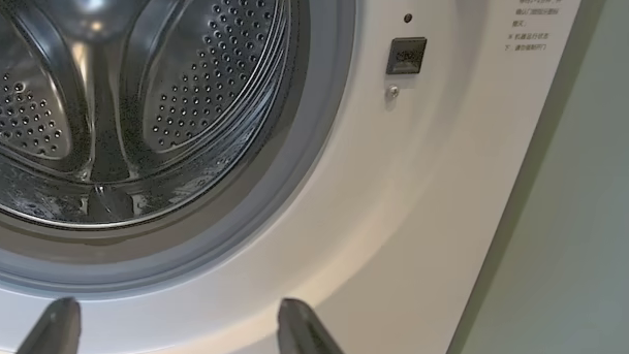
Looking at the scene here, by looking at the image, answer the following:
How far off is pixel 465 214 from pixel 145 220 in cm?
24.0

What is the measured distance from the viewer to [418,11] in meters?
0.339

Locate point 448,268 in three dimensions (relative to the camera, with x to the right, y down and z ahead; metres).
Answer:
(0.104, 0.074, 0.432)

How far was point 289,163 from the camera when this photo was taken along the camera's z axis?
1.185 ft

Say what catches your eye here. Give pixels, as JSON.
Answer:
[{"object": "drum", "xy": [84, 58]}]

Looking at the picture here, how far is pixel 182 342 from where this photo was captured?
40.6 centimetres

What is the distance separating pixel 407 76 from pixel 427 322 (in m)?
0.216

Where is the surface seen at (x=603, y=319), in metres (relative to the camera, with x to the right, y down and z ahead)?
(0.265, 0.136, 0.532)

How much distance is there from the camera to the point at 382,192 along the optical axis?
392 mm

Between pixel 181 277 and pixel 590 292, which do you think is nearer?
pixel 181 277

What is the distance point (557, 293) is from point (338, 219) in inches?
8.82

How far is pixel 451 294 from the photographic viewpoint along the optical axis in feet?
1.472

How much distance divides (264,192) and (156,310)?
0.436 feet

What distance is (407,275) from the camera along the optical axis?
42.2cm

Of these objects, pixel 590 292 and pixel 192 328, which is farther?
pixel 590 292

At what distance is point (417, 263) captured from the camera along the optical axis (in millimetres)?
420

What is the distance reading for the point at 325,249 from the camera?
1.320 feet
